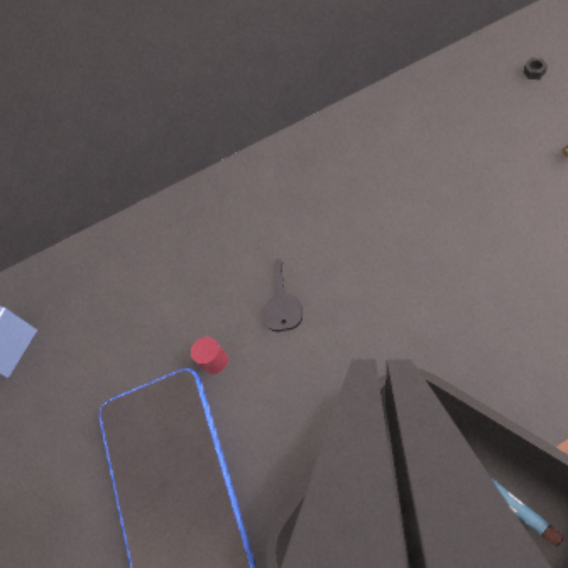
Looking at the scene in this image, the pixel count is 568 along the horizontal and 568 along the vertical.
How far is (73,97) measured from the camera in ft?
2.08

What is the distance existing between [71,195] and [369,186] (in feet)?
1.24

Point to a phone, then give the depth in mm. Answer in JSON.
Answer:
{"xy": [174, 499], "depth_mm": 410}

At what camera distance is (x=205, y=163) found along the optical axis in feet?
2.52

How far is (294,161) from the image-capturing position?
0.53 metres

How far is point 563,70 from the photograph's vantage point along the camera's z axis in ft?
1.68

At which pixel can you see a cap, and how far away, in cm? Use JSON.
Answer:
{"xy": [208, 355], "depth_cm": 43.9}

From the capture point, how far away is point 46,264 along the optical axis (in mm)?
538

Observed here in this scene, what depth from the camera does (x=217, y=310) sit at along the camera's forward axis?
18.91 inches

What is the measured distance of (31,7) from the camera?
554 millimetres

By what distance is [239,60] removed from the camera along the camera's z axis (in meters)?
0.68

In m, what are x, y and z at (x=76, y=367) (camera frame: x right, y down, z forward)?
(-0.155, 0.064, 0.485)

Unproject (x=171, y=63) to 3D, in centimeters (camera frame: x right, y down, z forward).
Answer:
(-11.0, -21.9, 64.7)
